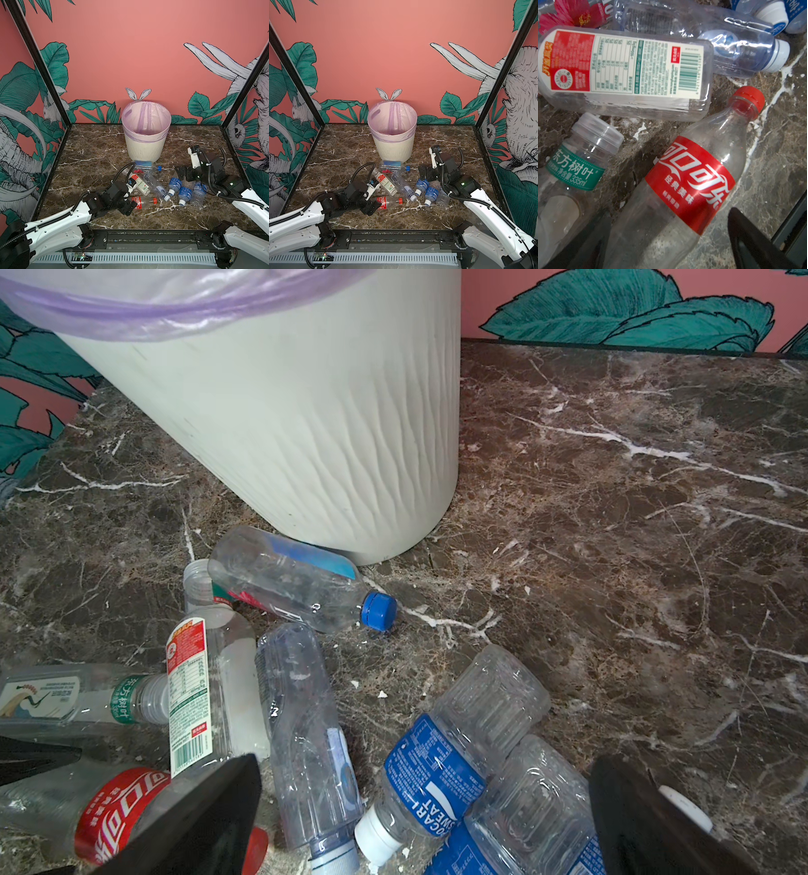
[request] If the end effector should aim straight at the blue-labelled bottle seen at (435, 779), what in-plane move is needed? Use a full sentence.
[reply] Centering the claw on the blue-labelled bottle seen at (435, 779) means moving it 11 millimetres right and 119 millimetres down.
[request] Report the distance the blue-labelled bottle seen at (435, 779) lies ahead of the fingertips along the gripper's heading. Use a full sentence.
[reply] Depth-wise, along the approach, the blue-labelled bottle seen at (435, 779) lies in front of the fingers by 82 millimetres.
